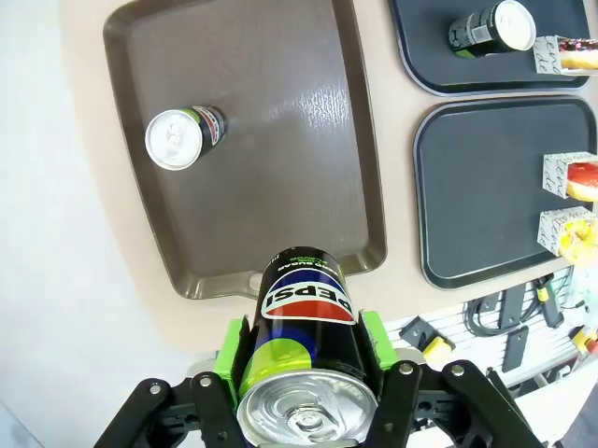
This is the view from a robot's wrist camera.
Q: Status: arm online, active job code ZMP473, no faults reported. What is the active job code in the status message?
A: ZMP473
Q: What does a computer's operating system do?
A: It manages the computer's hardware and lets other programs run on it.
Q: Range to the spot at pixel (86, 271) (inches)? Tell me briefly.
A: Maybe 18.8 inches.
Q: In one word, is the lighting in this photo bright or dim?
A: Bright
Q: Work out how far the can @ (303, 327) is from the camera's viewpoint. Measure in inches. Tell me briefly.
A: It's roughly 4.7 inches from the lens.
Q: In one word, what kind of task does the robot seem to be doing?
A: Sorting
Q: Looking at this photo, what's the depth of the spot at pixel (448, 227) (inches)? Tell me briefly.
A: Looks like 17.2 inches.
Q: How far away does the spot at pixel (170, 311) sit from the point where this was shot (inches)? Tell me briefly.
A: About 18.9 inches from the camera.
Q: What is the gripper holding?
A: a black Pepsi can
